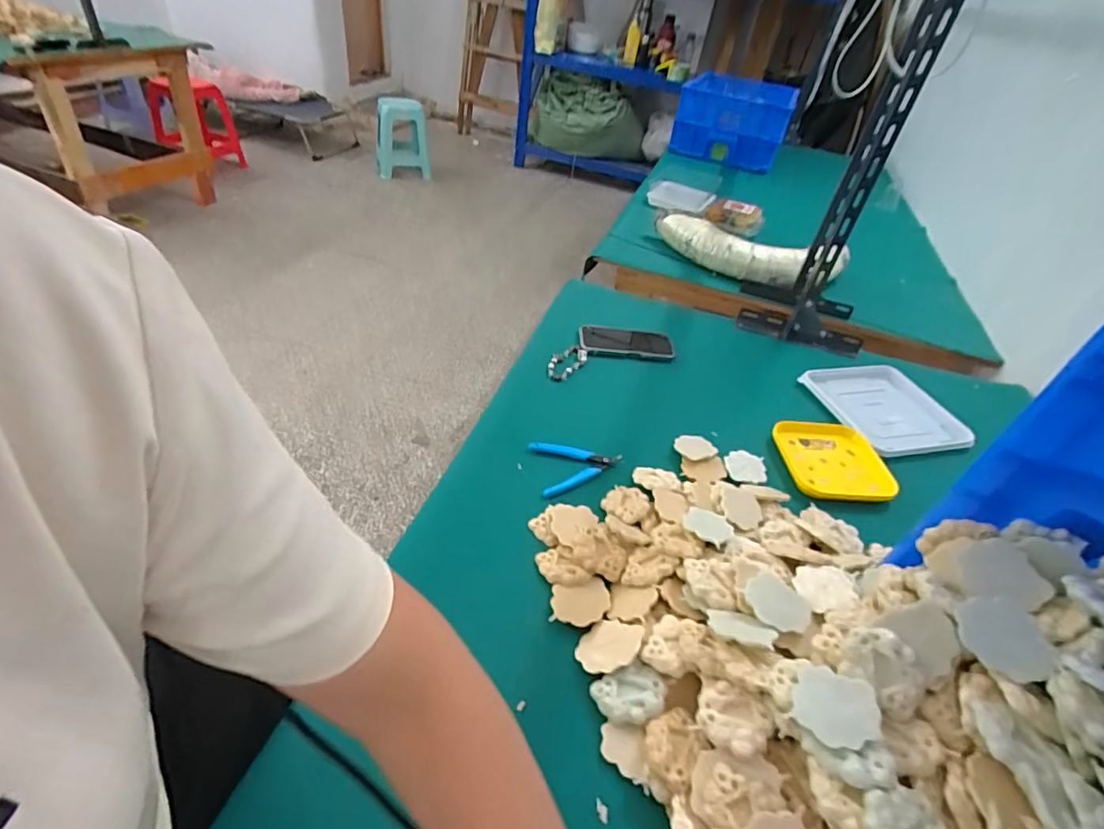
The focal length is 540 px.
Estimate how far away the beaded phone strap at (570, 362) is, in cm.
91.1
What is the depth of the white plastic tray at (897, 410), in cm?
90.5
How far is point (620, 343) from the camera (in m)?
0.962
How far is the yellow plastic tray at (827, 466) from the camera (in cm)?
78.9
